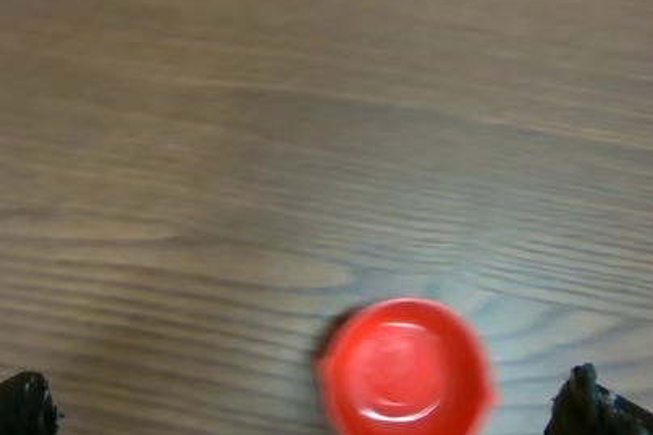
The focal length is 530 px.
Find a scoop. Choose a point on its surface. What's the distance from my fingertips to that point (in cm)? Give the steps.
Where the fingertips would meet: at (306, 404), depth ~ 9.5 cm
Scoop: at (404, 382), depth ~ 22.2 cm
Forward = object depth - fingertip depth = 22.2 - 9.5 = 12.7 cm
Right of the fingertips ~ 4.0 cm
Down from the fingertips ~ 3.6 cm
Straight-line distance = sqrt(forward**2 + right**2 + down**2) = sqrt(12.7**2 + 4.0**2 + 3.6**2) = 13.8 cm
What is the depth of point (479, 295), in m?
0.25
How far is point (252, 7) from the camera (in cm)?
29.1
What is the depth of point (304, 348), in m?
0.24
